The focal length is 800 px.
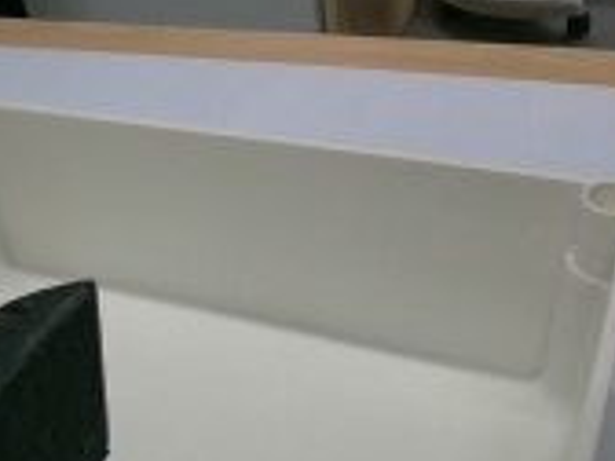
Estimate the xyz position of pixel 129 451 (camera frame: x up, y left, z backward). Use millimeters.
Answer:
(-77, 61, -273)

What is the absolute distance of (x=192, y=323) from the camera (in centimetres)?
32.6

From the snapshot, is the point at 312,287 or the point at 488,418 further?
the point at 312,287

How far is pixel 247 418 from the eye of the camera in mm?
280

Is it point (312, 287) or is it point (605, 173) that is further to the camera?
point (605, 173)

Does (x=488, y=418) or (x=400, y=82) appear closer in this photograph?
(x=488, y=418)

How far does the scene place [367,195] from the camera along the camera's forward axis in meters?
0.276

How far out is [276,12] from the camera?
165.8 centimetres

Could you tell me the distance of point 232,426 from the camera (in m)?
0.277

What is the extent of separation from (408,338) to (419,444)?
0.154 ft

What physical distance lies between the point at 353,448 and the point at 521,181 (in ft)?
0.339

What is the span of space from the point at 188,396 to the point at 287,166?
92 millimetres

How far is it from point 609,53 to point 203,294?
347mm

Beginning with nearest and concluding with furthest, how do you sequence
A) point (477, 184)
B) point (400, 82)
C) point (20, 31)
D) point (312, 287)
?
point (477, 184) < point (312, 287) < point (400, 82) < point (20, 31)

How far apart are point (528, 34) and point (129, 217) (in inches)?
70.46

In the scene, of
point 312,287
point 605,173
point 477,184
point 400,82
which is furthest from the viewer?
point 400,82

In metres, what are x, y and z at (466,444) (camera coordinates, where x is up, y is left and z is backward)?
(-0.071, -0.053, -0.259)

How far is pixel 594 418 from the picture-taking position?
167 mm

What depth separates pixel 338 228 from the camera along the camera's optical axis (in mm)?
288

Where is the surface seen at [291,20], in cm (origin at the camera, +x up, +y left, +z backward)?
(42.8, 3.2, -165.3)

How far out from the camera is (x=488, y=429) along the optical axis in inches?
10.38

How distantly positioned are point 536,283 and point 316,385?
0.284 ft

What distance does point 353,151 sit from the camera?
0.270m
